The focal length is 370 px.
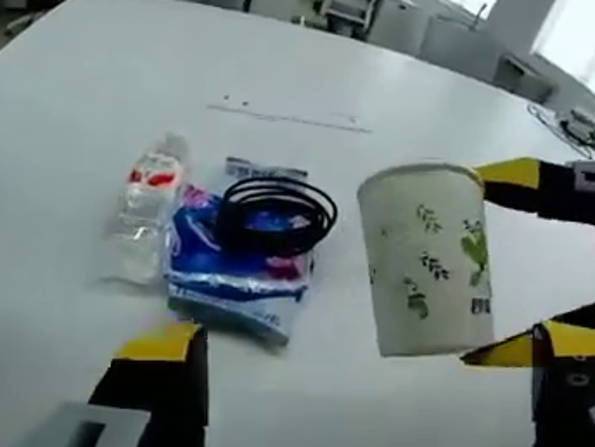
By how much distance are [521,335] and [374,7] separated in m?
3.498

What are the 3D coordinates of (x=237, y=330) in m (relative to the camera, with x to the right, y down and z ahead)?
(-0.052, 0.089, 0.297)

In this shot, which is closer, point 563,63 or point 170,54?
point 170,54

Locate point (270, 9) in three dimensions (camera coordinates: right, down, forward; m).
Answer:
(-0.302, -1.806, 2.767)

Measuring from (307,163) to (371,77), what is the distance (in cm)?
47.8

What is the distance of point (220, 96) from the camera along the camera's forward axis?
0.558 metres

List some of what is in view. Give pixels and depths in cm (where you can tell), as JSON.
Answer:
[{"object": "blue packet", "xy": [230, 265], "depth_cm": 31.8}, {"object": "bottle", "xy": [146, 205], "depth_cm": 29.4}, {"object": "coiled black cable", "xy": [274, 213]}, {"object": "table", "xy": [33, 158]}, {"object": "paper cup", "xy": [426, 260], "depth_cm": 14.1}]

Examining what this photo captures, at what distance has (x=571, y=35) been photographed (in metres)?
1.865

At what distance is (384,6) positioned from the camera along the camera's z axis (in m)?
2.904

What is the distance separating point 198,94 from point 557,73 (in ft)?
8.755

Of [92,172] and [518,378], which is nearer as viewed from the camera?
[518,378]

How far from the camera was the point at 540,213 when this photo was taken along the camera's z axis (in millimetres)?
165

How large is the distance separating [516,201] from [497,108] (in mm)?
1120

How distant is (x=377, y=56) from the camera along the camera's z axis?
102.6 cm

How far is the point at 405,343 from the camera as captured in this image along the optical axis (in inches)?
5.62

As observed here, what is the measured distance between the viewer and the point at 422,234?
0.143m

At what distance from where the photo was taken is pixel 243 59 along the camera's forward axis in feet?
2.255
